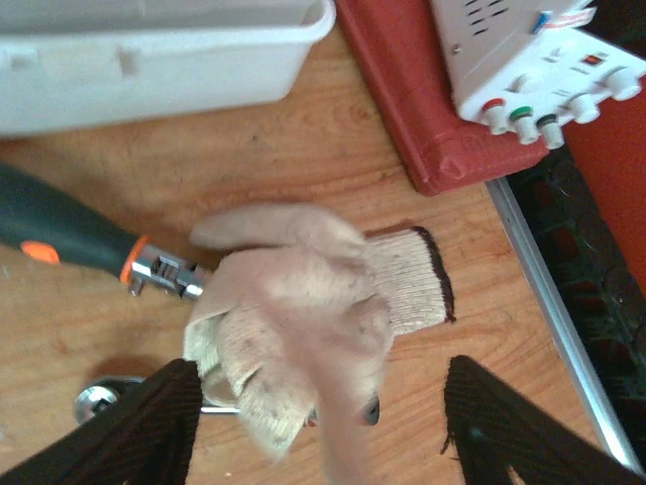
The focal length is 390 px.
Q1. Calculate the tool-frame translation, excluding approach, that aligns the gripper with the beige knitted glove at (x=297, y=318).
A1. Left by 1.5 centimetres, down by 6.0 centimetres.

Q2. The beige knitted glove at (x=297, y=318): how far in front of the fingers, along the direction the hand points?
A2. Approximately 9.9 centimetres.

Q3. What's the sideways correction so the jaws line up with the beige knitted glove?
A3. Left by 1.5 centimetres.

